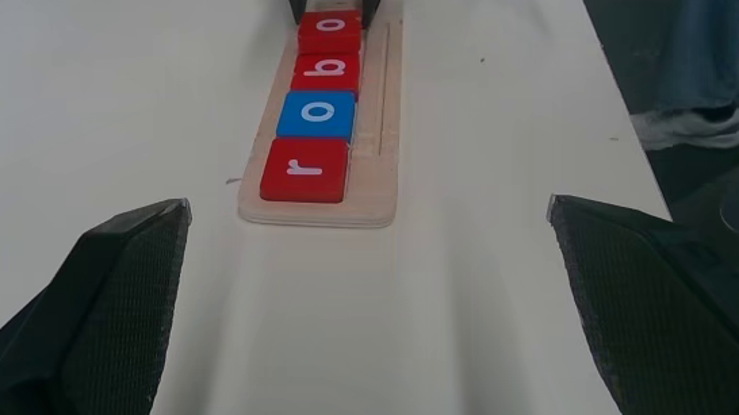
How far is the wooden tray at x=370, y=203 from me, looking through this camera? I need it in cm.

Looks like 20 cm.

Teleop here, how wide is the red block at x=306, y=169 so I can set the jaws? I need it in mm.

About 32 mm, judging by the image.

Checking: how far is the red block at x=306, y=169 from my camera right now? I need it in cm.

The depth is 20 cm.

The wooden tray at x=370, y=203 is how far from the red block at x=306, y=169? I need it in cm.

It comes to 3 cm.

